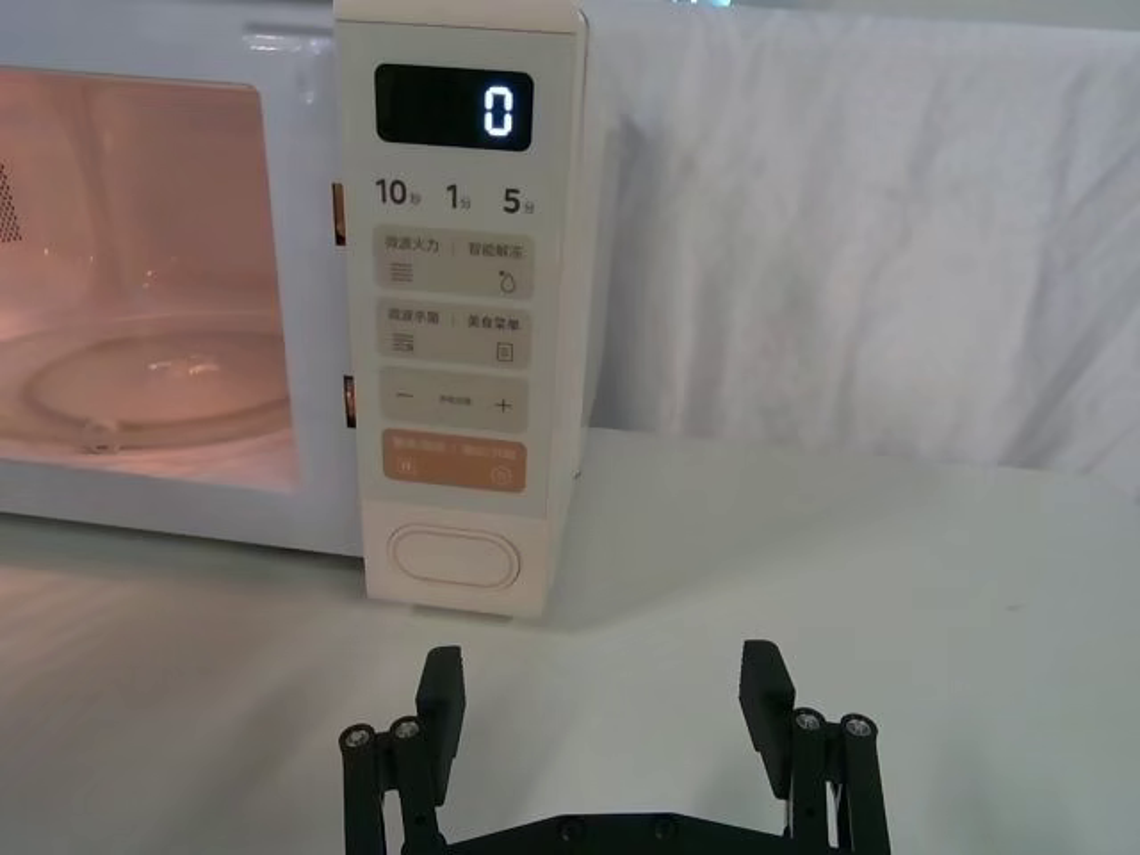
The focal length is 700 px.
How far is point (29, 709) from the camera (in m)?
0.261
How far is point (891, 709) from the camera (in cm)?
29.6
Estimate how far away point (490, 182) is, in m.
0.237
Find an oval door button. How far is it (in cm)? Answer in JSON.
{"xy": [458, 554], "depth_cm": 29.9}
